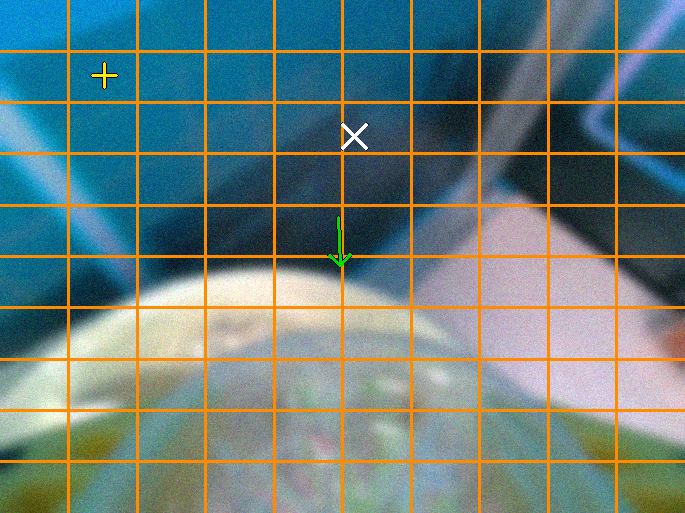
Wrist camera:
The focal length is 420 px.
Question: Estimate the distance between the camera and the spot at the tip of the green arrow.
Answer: Roughly 20.3 inches

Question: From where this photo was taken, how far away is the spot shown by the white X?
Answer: Roughly 12.9 inches

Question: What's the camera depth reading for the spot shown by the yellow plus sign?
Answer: Roughly 6.1 inches

